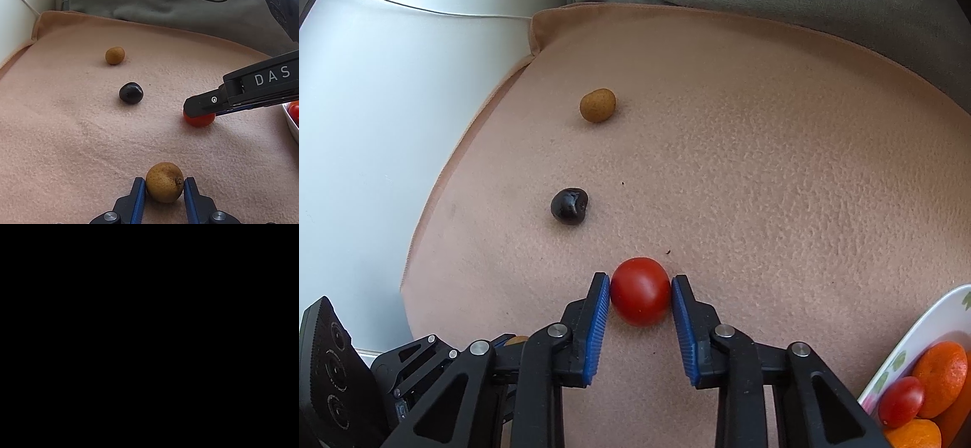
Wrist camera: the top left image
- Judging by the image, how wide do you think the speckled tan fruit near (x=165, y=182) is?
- 2.5 cm
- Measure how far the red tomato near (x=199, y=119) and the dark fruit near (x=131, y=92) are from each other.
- 7.2 cm
